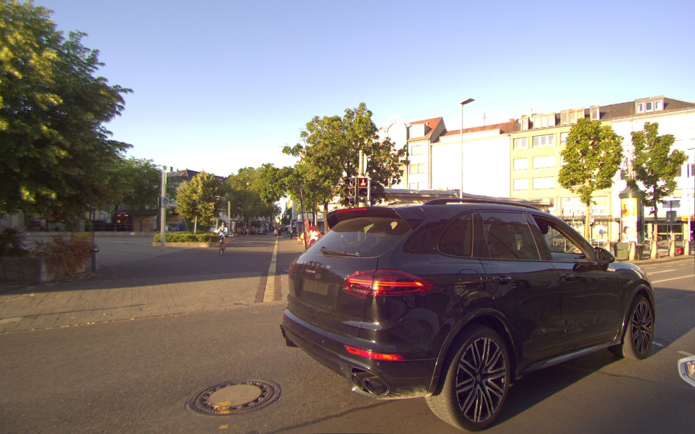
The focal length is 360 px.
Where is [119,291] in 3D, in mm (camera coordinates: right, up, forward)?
(-5694, -1713, 8800)

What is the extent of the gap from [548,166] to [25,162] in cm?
6012

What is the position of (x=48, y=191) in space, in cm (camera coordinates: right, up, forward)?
(-816, 74, 965)

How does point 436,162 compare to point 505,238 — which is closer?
point 505,238

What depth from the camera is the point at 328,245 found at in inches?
95.8

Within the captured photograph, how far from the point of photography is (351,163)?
719 inches

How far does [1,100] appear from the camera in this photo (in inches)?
342

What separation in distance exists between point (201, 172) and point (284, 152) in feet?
32.0

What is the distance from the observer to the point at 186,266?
558 inches

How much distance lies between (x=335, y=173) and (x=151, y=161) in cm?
5248

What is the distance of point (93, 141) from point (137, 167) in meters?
53.8

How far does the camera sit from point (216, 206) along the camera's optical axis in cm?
3192

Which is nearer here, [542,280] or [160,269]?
[542,280]

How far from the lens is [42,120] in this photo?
8.77 meters

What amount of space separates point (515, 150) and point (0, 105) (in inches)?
2381

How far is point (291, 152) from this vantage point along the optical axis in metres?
27.4

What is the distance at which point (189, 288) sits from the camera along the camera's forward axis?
371 inches

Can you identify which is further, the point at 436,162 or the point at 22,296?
the point at 436,162

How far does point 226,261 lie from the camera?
17528 millimetres

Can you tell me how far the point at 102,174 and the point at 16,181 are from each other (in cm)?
210

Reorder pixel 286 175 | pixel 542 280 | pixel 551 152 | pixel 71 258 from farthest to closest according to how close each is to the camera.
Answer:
1. pixel 551 152
2. pixel 286 175
3. pixel 71 258
4. pixel 542 280

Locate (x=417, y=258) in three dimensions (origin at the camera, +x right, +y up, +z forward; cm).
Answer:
(48, -27, 254)

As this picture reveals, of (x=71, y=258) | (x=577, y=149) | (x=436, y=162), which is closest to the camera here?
(x=71, y=258)
